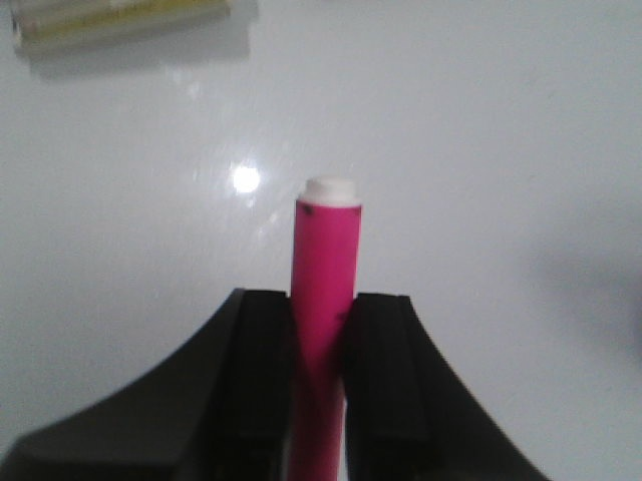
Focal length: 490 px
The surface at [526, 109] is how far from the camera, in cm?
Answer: 32.1
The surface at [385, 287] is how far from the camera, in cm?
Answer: 29.0
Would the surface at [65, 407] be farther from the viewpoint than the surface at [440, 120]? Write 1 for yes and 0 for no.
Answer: 0
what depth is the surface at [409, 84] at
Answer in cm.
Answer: 33.3
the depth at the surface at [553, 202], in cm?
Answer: 29.9
